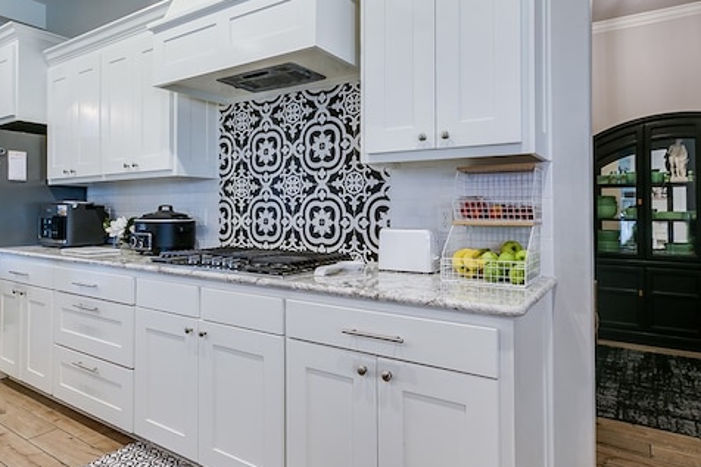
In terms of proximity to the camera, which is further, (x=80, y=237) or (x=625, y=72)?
(x=625, y=72)

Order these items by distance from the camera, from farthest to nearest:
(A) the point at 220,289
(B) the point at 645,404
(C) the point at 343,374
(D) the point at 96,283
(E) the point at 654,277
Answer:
(E) the point at 654,277, (B) the point at 645,404, (D) the point at 96,283, (A) the point at 220,289, (C) the point at 343,374

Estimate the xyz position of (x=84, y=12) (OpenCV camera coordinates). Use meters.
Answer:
(-2.17, -1.80, 3.75)

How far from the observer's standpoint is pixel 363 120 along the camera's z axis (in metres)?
1.94

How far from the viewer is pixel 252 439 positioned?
186 centimetres

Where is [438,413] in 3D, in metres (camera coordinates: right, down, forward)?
(0.26, 0.54, 1.45)

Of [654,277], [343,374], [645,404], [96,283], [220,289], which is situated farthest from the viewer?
[654,277]

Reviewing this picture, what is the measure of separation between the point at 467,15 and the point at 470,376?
1.24 m

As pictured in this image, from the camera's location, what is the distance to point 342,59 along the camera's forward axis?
6.79 ft

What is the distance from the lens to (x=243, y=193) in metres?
2.82

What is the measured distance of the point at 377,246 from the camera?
91.2 inches

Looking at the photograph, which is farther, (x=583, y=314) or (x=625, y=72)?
(x=625, y=72)

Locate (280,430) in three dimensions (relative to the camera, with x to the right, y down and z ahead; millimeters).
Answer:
(-259, 727, 1773)

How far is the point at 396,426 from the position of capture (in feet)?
4.97

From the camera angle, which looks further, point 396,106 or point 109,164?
point 109,164

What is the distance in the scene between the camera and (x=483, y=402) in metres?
1.37

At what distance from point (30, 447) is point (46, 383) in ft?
1.58

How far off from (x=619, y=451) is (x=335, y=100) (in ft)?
7.40

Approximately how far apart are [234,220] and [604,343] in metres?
3.35

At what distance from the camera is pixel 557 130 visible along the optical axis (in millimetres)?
1850

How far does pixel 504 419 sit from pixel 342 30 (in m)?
1.66

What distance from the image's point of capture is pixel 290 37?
197cm

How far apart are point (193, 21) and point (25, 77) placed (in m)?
1.95
